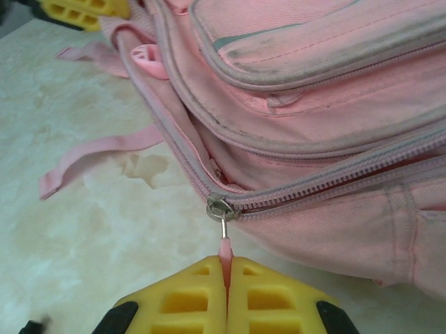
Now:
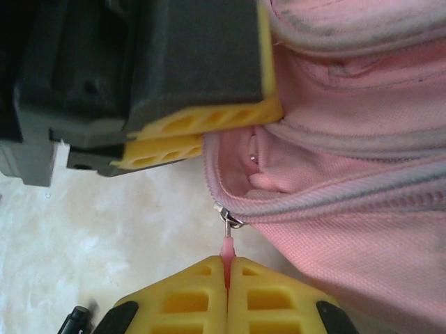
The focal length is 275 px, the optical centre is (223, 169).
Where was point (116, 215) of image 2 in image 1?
[70, 240]
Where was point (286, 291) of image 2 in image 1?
on the gripper
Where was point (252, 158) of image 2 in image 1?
moved
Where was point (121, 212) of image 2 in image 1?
[74, 237]
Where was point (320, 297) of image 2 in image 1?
on the gripper
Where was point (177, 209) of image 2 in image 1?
[126, 232]
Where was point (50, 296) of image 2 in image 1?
out of view
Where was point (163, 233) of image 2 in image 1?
[113, 251]
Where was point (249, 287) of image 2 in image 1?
on the gripper
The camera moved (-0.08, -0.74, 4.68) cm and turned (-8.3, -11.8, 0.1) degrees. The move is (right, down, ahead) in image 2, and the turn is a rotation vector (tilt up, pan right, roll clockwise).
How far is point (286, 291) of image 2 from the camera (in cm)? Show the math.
Match in image 1: it moves with the camera, so can't triangulate
Depth ≈ 7.0 cm
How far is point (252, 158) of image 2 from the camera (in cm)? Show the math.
Match in image 1: it moved, so can't triangulate
Depth ≈ 10.9 cm
